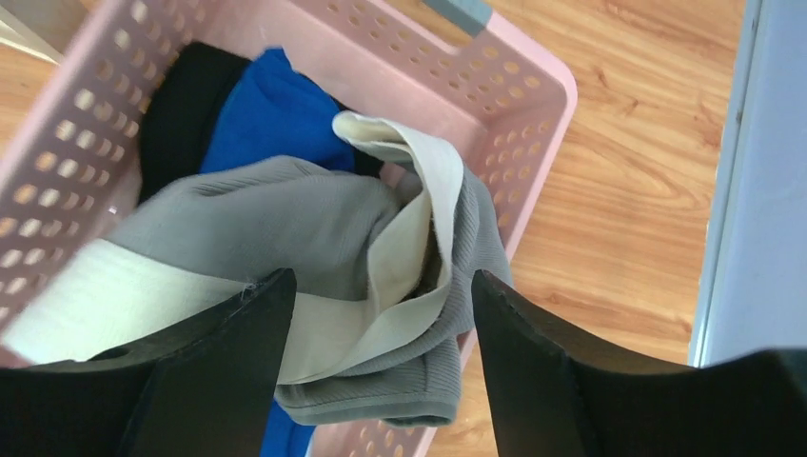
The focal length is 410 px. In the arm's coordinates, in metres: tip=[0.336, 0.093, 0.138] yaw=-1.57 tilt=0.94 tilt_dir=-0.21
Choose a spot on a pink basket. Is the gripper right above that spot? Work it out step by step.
Pink basket: at (485, 94)
Where the gripper would land: (382, 279)
Gap right in the picture ≈ 0.088 m
Gap up in the picture ≈ 0.109 m
Picture right, in the arm's axes = (cos(yaw), sin(yaw)) = (cos(-1.57), sin(-1.57)) = (0.001, -1.000)
Picture up, in the arm's axes = (-sin(yaw), cos(yaw)) = (1.000, 0.001)
Move = gap right * picture right + gap up * picture up = 0.088 * (0.001, -1.000) + 0.109 * (1.000, 0.001) = (0.109, -0.088) m
Target = tip + move = (0.336, 0.093) + (0.109, -0.088) = (0.445, 0.005) m
Length of the move = sqrt(0.109^2 + (-0.088)^2) = 0.140 m
Lined up (within 0.02 m)? 0.140 >= 0.02, so no
